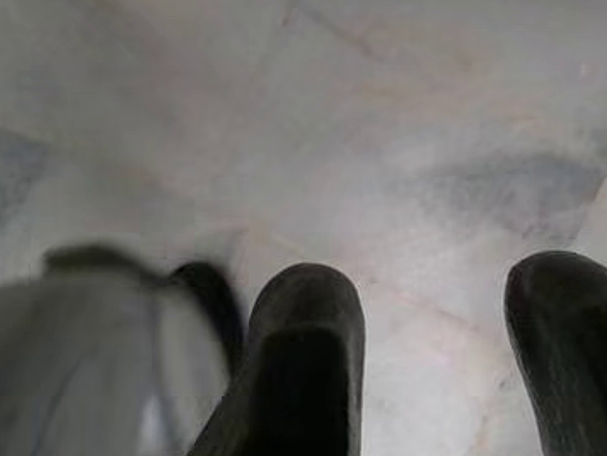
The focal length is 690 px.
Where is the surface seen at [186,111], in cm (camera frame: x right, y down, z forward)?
(-10.2, -10.2, 62.4)

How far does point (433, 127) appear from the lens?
2.038ft

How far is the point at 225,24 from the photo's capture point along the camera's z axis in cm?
62.3

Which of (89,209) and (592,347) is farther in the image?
(89,209)

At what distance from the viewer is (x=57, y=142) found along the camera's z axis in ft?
2.057

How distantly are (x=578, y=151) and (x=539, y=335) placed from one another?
0.587 m

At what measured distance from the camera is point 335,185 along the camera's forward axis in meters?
0.622

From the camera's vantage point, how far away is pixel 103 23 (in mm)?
625

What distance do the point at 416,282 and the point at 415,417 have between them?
12.5 cm

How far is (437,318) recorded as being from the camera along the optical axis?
0.623 m

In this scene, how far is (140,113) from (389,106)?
22.1 centimetres

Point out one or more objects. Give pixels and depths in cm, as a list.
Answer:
- grey marble floor (495, 70): 62.0 cm

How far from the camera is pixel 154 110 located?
625mm

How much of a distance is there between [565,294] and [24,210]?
614mm

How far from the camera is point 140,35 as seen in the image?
0.625 metres

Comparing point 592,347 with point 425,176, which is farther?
point 425,176

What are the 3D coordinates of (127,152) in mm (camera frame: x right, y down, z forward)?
(-155, -66, 625)

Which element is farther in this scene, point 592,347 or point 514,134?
point 514,134
